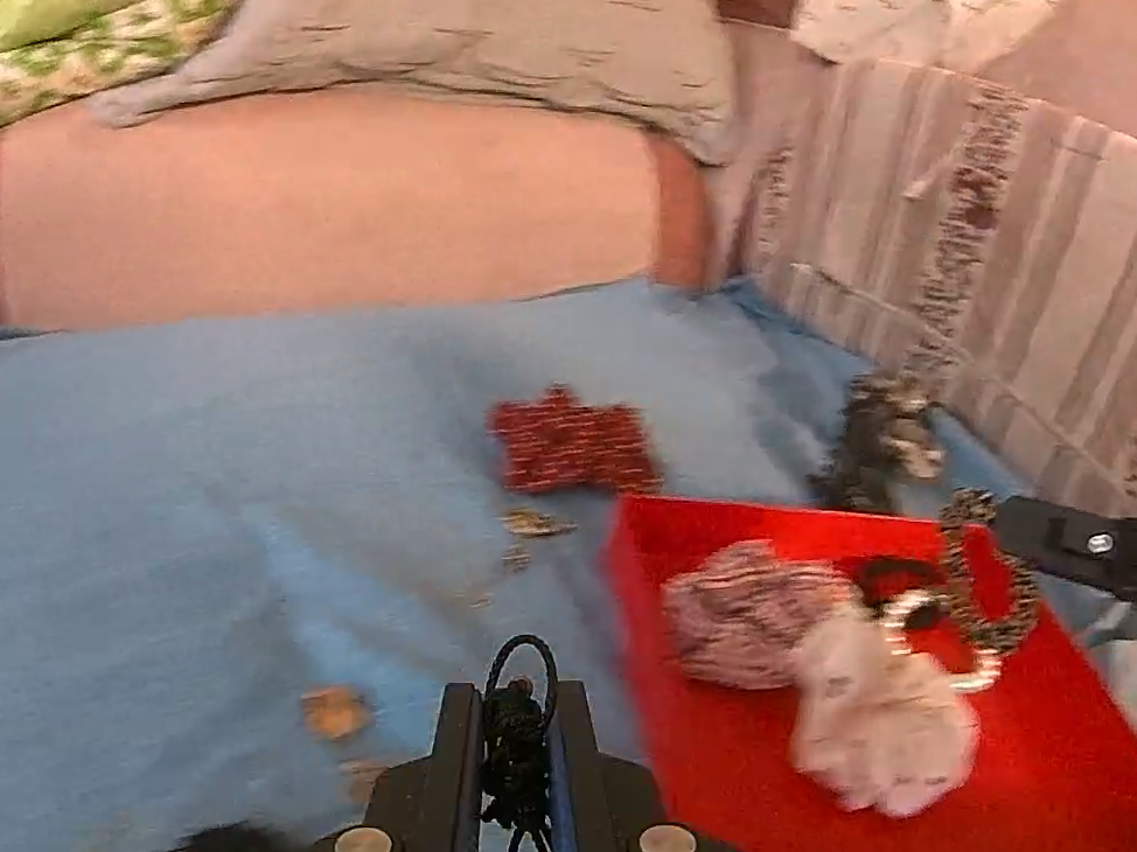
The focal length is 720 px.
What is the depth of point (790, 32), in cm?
65.4
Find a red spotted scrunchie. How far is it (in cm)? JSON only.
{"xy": [574, 446], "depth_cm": 38.0}
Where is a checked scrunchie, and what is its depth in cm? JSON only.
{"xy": [744, 615], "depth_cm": 29.8}
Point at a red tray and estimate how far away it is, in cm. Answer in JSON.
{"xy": [1071, 790], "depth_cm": 24.0}
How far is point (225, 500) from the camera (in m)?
0.337
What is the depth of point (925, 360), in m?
0.584
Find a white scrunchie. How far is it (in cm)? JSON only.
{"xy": [884, 732], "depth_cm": 23.6}
